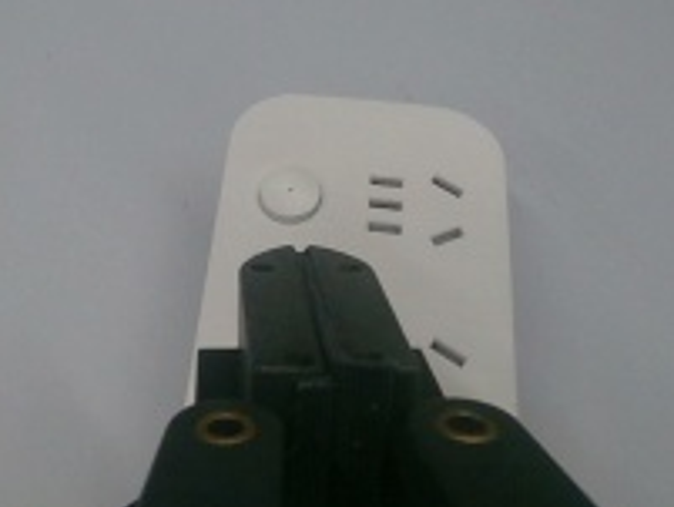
- Can you tell me which is farther away, the spot at [655, 287] or the spot at [424, 223]? Return JSON.
- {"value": "spot at [655, 287]"}
- Can you tell me which is farther away, the spot at [548, 488] or the spot at [11, 223]? Return JSON.
- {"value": "spot at [11, 223]"}
- Can you tell me which is farther away, the spot at [303, 397] or the round button at pixel [290, 196]? Return JSON.
- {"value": "round button at pixel [290, 196]"}
- Estimate how far the spot at [424, 223] lies from the round button at pixel [290, 196] in the physical scene. [centimetres] No need to be exact. Return JSON.
- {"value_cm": 3}
- If I'm looking through this camera, how far away is the spot at [125, 401] in centimetres? No need to be exact. Return JSON.
- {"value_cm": 18}
- In this image, is the spot at [407, 146] over 46 centimeters away from the camera? Return JSON.
- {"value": false}
